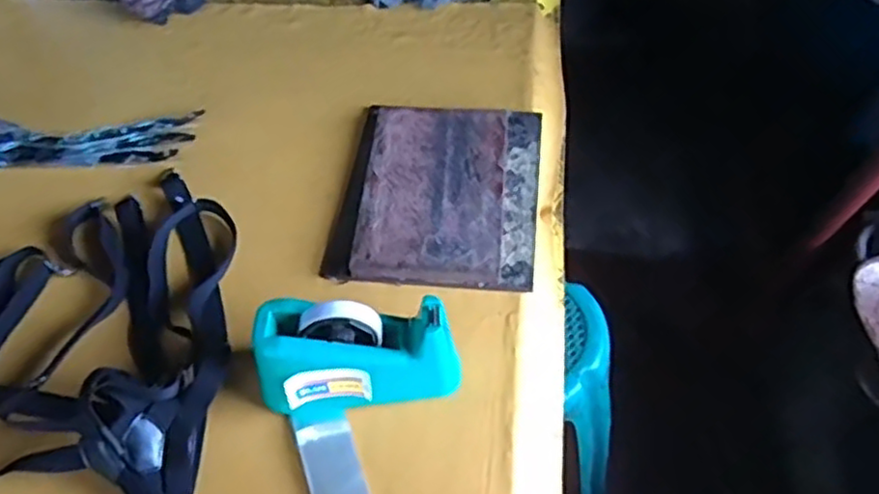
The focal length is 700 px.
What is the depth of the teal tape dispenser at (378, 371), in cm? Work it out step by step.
Edges: (254, 359), (453, 340)
Physical size ≈ 20.3 cm
Size in pixels = sqrt((453 - 254)^2 + (359 - 340)^2) = 200 px
Depth = focal length * physical size / size in pixels = 700 * 20.3 / 200 = 71.0 cm
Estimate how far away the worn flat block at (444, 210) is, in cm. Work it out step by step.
Edges: (326, 245), (535, 245)
Physical size ≈ 26.8 cm
Size in pixels = 535 - 326 = 209 px
Depth = focal length * physical size / size in pixels = 700 * 26.8 / 209 = 89.8 cm
